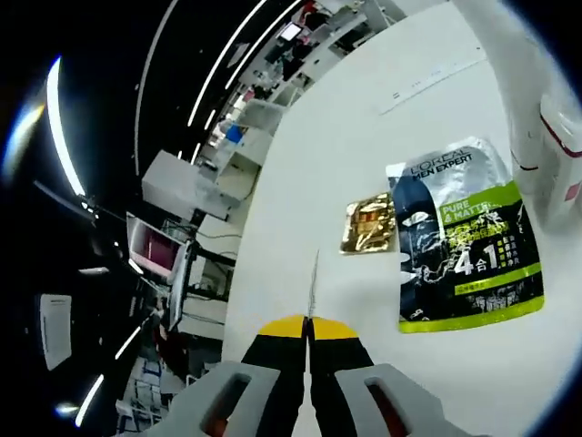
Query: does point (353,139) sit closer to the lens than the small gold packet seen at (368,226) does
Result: no
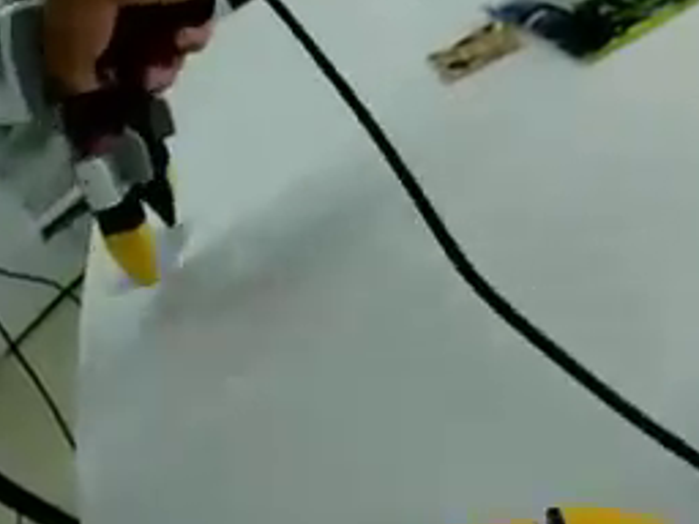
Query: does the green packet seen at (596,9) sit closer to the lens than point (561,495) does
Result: no
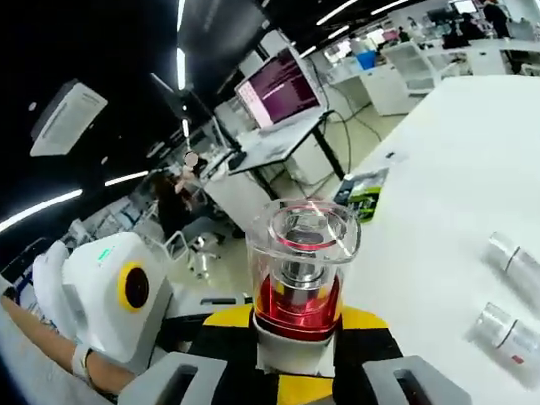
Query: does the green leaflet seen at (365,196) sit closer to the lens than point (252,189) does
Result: yes
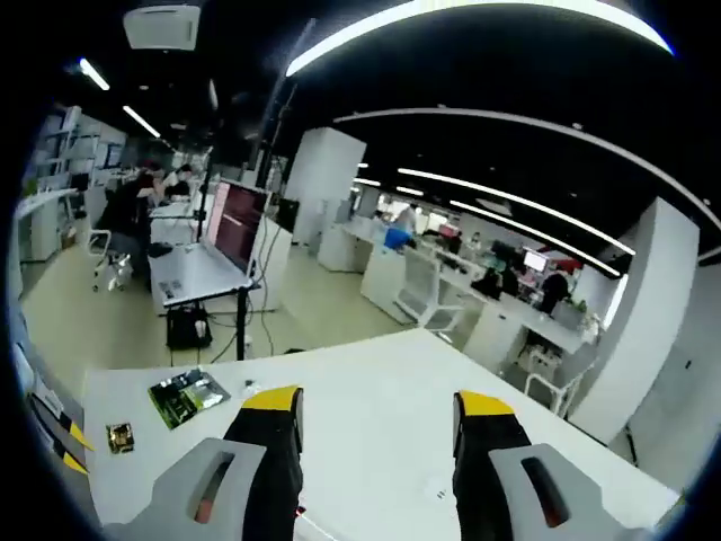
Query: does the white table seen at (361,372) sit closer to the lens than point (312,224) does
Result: yes
